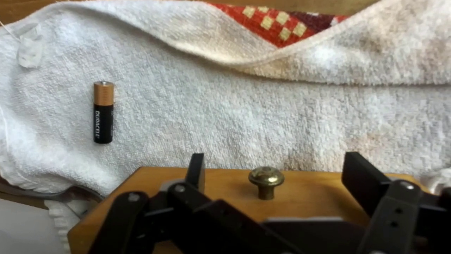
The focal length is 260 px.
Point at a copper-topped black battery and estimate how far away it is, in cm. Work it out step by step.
Location: (103, 119)
Opposite edges: (103, 81), (103, 143)
Apparent size = 143 - 81 = 62 px
True size: about 5.0 cm
Depth = focal length * true size / apparent size = 260 * 5.0 / 62 = 21.0 cm
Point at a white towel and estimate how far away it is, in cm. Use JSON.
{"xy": [226, 116], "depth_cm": 19.0}
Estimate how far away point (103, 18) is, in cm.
18.1
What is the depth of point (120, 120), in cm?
20.9
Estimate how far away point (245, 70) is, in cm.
17.0
